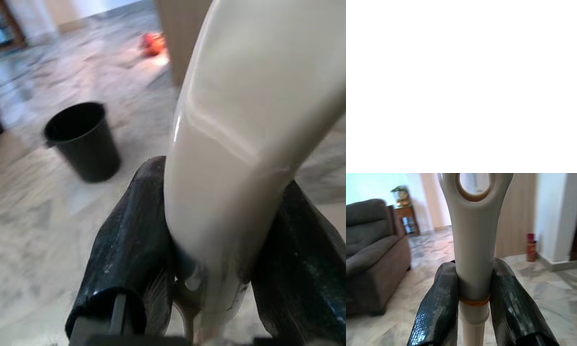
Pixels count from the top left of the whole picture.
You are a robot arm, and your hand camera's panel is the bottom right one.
[INFO] the broom handle @ 474,245 camera range: 67 mm
[INFO] the surface at 466,264 camera range: 73 mm
[INFO] depth reading for the surface at 450,296: 61 mm
[INFO] the surface at 457,275 to the broom handle @ 474,245 straight line: 21 mm
[INFO] d(the surface at 501,291, the surface at 480,299): 21 mm
[INFO] the surface at 478,197 depth: 65 mm
[INFO] depth to the surface at 473,273: 75 mm
[INFO] the surface at 480,299 distance from lens: 85 mm
